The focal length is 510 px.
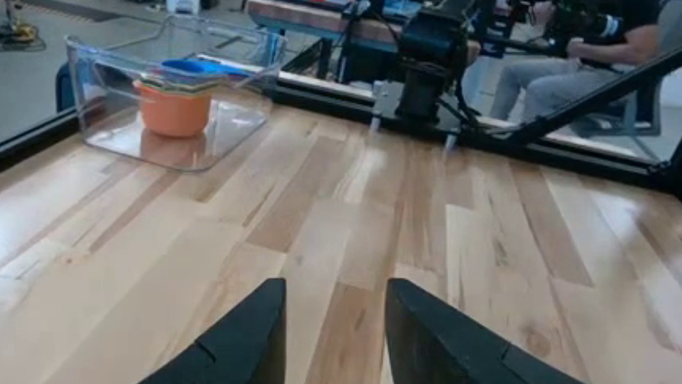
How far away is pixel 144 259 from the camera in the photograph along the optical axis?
0.374m

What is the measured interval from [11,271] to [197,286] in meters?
0.128

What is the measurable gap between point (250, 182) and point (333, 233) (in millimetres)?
113

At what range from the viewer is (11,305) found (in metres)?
0.304

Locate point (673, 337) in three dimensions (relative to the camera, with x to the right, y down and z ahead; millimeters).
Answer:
(265, 117, 427)

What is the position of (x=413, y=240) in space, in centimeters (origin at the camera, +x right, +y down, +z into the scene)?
(6.6, 4.6, 48.2)

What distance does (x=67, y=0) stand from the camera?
446.1 cm

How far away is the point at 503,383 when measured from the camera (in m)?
0.065

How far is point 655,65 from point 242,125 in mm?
521

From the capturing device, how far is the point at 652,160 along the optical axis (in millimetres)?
781

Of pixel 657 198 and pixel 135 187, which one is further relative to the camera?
pixel 657 198

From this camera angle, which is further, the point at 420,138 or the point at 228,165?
the point at 420,138

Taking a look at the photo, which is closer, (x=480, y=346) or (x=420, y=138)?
(x=480, y=346)

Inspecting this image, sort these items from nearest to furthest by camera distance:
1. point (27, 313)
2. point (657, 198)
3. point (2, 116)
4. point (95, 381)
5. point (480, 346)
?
point (480, 346) < point (95, 381) < point (27, 313) < point (657, 198) < point (2, 116)

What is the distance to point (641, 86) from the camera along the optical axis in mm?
684

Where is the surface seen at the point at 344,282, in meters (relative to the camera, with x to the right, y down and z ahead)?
(0.002, 0.071, 0.403)

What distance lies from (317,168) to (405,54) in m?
0.227

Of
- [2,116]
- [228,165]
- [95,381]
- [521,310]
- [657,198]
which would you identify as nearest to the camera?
[95,381]

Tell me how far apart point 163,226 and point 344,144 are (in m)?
0.304

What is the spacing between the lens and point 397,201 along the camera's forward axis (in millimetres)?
552

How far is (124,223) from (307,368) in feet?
0.674

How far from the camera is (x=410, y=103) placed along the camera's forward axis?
2.416 feet

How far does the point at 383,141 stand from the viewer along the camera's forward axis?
70.6 centimetres
